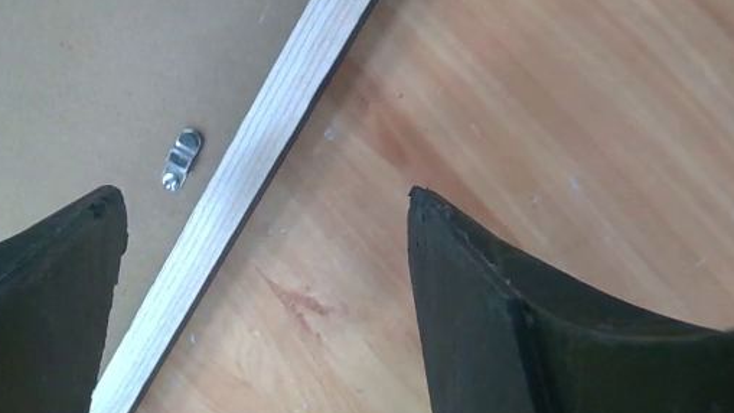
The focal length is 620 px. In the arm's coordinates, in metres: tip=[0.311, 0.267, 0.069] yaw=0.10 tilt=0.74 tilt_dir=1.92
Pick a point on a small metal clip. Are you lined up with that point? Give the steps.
Small metal clip: at (185, 150)
Going straight down, the gripper lands at: (303, 157)
Error right in the picture: about -0.040 m
Error up in the picture: about 0.001 m
Picture right, in the arm's axes = (cos(yaw), sin(yaw)) = (cos(0.10), sin(0.10)) = (0.995, 0.100)
Picture up, in the arm's axes = (-sin(yaw), cos(yaw)) = (-0.100, 0.995)
Move = error right * picture right + error up * picture up = -0.040 * (0.995, 0.100) + 0.001 * (-0.100, 0.995) = (-0.040, -0.003) m
New position = tip + move = (0.311, 0.267) + (-0.040, -0.003) = (0.271, 0.264) m
Length of the move = sqrt((-0.040)^2 + (-0.003)^2) = 0.040 m
Lined up (within 0.02 m)? 0.040 >= 0.02, so no
